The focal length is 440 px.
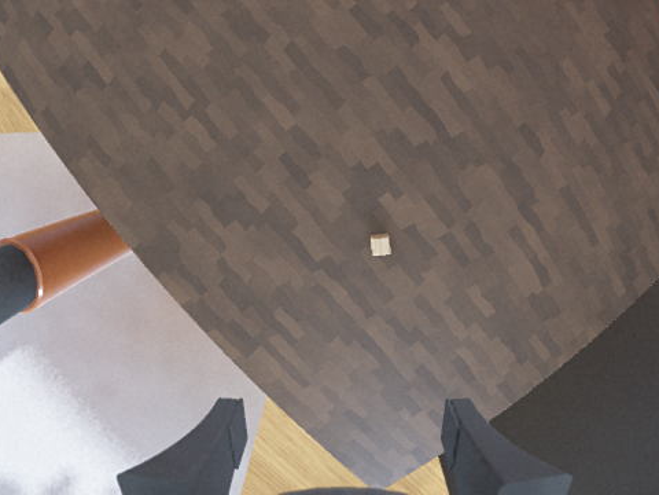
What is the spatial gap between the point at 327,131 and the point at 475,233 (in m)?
0.171

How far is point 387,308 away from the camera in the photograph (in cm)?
43.1

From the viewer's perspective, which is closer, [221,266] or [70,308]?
[221,266]

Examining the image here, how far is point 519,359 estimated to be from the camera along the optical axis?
442 millimetres

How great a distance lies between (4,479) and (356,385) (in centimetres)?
44.9

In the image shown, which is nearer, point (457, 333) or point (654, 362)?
point (457, 333)

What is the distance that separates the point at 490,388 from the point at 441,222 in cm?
19.8

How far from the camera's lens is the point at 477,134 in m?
0.390

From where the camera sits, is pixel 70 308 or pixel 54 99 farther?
pixel 70 308

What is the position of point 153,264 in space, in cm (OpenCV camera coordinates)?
(-18.0, 1.7, 42.7)

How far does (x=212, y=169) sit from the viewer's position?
404 millimetres

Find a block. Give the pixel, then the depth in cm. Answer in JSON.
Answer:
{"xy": [380, 245], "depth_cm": 40.1}

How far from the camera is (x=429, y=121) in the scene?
38.9cm

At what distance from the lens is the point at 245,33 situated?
1.228 ft

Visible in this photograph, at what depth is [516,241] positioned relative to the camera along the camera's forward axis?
41.3 cm

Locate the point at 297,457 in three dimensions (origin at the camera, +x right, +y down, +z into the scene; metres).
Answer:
(-0.125, 0.788, 1.538)

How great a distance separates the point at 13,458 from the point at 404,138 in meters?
0.595

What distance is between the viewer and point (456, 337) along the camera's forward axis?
437 millimetres
